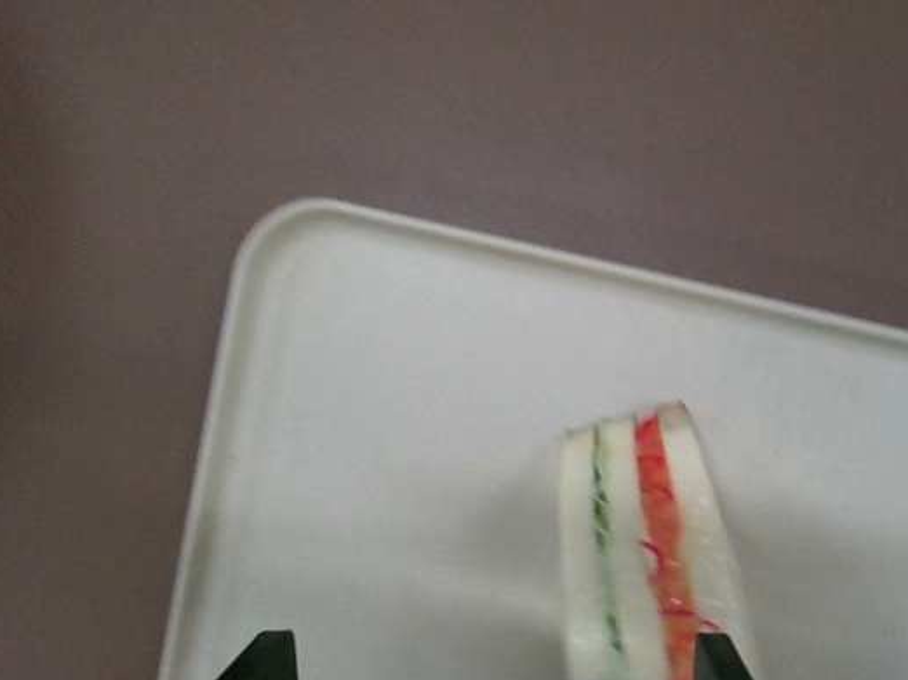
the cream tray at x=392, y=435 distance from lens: 10 inches
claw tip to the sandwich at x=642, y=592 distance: 3 inches
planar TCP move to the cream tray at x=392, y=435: 2 inches to the left, 1 inch up
